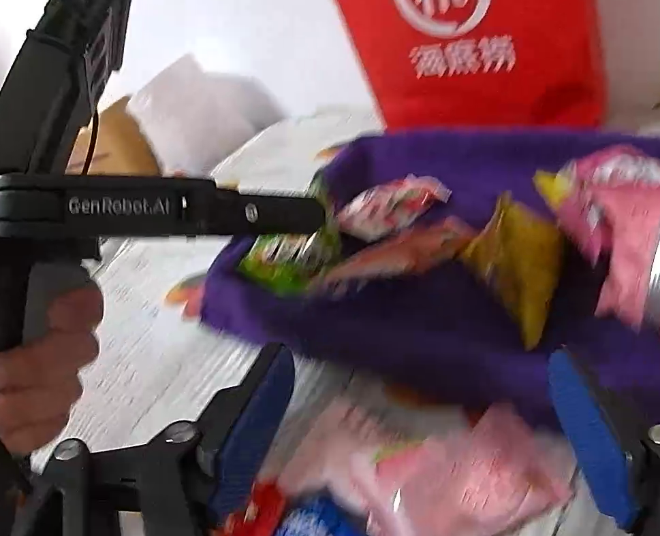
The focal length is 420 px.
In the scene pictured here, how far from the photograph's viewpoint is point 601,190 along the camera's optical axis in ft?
0.487

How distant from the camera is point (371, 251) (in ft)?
0.776

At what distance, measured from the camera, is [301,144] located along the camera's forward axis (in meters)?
0.529

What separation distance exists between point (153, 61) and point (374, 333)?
84.4cm

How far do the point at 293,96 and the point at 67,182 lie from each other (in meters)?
0.572

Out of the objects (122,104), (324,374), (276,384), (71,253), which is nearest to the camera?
(276,384)

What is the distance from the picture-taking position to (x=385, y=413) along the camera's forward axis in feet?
0.643

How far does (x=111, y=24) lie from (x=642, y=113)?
430mm

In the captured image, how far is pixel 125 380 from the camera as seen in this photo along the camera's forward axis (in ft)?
0.966

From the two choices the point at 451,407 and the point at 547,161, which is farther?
the point at 547,161

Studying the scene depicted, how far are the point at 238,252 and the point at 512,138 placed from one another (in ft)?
0.722

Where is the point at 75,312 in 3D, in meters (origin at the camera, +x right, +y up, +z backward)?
(-0.103, -0.019, -0.145)

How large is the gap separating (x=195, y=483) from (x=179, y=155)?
0.653 meters

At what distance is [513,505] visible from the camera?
129 millimetres

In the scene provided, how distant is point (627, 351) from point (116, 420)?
0.320 m

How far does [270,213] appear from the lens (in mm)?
167

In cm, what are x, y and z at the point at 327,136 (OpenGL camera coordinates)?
(-0.7, 16.7, -51.9)

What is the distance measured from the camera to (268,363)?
0.105 meters

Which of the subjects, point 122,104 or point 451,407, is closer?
point 451,407

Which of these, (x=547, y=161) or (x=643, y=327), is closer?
(x=643, y=327)

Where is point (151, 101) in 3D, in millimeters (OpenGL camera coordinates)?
(-291, 247, -578)

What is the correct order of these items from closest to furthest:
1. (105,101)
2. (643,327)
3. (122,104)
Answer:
(643,327)
(122,104)
(105,101)

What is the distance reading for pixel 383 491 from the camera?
0.141m
